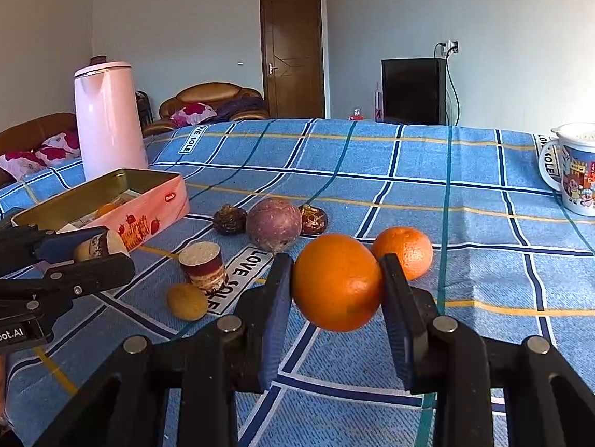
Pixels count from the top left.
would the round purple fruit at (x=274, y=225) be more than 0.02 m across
Yep
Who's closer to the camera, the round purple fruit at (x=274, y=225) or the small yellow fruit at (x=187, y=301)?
The small yellow fruit
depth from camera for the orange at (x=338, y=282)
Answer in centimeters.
10.1 cm
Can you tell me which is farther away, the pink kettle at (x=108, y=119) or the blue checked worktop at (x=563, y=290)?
The pink kettle
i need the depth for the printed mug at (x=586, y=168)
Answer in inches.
10.8 in
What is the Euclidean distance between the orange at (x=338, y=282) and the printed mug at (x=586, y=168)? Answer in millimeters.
337 mm
